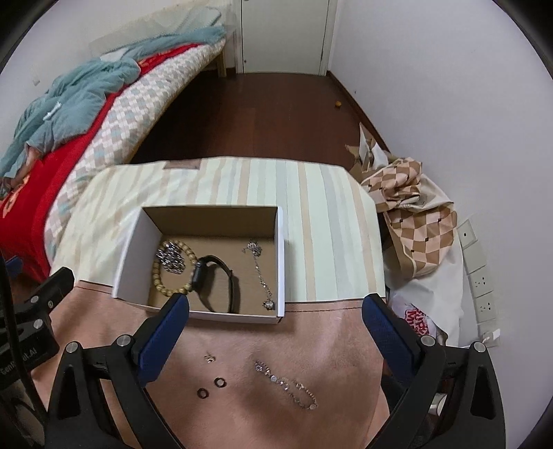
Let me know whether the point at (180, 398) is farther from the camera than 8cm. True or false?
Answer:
True
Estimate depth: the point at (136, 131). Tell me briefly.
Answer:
About 47.2cm.
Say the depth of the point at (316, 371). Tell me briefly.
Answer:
20.9cm.
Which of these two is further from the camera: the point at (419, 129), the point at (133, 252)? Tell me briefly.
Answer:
The more distant is the point at (419, 129).
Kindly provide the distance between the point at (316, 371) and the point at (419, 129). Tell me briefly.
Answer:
Looks like 101.2cm.
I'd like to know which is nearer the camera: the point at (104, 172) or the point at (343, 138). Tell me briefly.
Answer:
The point at (104, 172) is the nearer one.
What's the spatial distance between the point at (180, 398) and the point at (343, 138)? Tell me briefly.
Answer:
About 136.0cm, straight-line.
